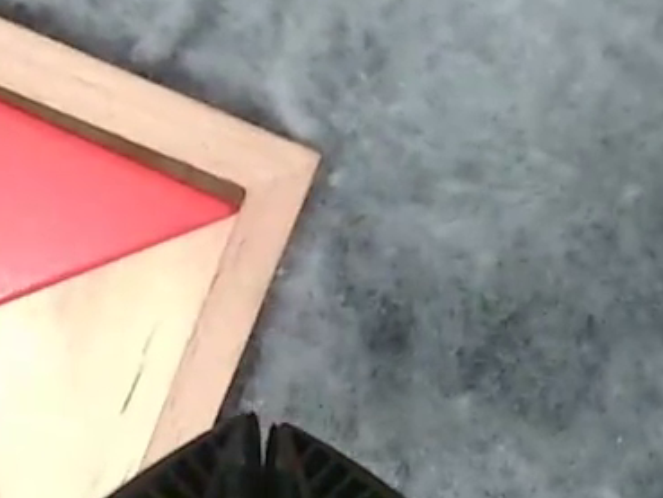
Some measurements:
How far into the scene is the spot at pixel <396, 78>, counting from the camera, in centimetres? Return JSON.
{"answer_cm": 15.4}

For this image, determine the depth of the spot at pixel <178, 320>. (Unit: centimetres) Return JSON.
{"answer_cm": 15.4}

How far does the spot at pixel <656, 128> lie from the point of view of this shot, in centimetres? Return JSON.
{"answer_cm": 15.7}

I'd like the distance from the camera to the spot at pixel <248, 133>. (Unit: centimetres) Return JSON.
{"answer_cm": 14.5}

Judge whether the spot at pixel <397, 353> lies more than 27 centimetres away from the camera. Return JSON.
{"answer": false}

From where this photo was taken, how far away is the spot at pixel <653, 302>, in centimetres? Return JSON.
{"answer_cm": 16.0}

So how far away from us is the spot at pixel <557, 92> in this picture, in centimetres? Return JSON.
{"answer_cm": 15.6}

